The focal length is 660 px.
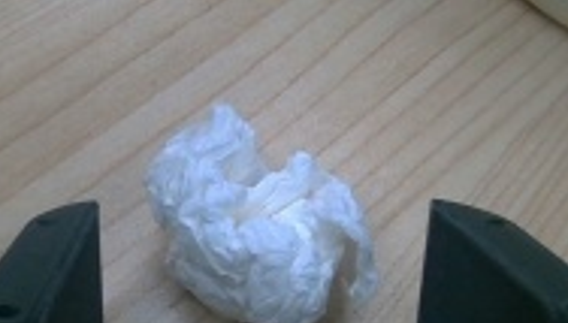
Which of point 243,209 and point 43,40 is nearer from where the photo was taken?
point 243,209

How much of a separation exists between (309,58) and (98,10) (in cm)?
5.1

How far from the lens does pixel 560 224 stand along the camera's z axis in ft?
0.454

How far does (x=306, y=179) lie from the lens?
98 mm

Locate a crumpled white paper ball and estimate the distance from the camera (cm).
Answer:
(258,227), 8.9 cm

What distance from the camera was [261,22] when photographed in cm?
15.9

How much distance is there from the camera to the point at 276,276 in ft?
0.286

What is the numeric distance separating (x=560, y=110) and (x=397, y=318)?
0.065 m

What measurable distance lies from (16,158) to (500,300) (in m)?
0.098

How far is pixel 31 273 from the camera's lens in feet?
0.240

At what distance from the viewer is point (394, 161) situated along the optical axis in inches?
5.61

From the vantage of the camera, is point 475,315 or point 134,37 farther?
point 134,37

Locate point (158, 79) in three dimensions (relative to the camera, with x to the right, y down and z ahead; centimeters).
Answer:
(-2.8, -1.8, 14.7)

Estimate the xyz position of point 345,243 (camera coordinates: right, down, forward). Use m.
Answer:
(0.008, 0.012, 0.093)

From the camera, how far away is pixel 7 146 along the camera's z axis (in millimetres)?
133

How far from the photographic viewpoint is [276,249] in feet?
0.286

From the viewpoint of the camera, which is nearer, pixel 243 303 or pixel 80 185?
pixel 243 303
